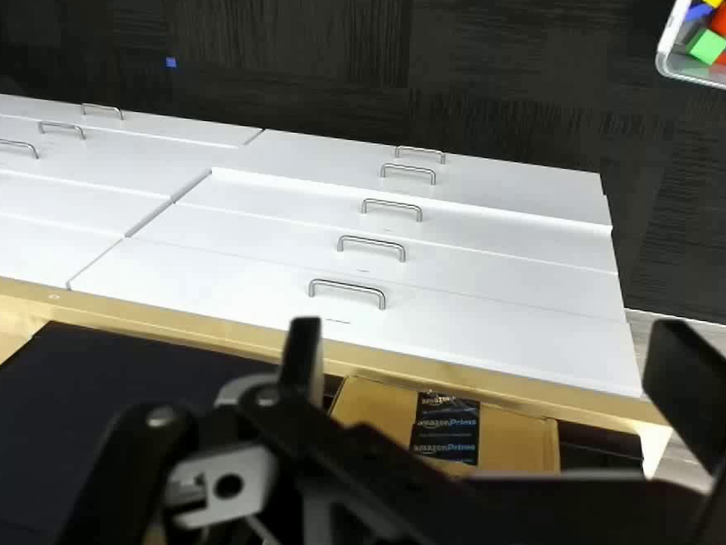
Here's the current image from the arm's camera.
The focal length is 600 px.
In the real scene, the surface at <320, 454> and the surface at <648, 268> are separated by 62.0 inches, point to point.
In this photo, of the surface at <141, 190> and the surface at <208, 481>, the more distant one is the surface at <141, 190>.
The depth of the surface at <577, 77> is 52.5 inches.
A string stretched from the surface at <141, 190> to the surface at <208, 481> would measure 43.8 inches.
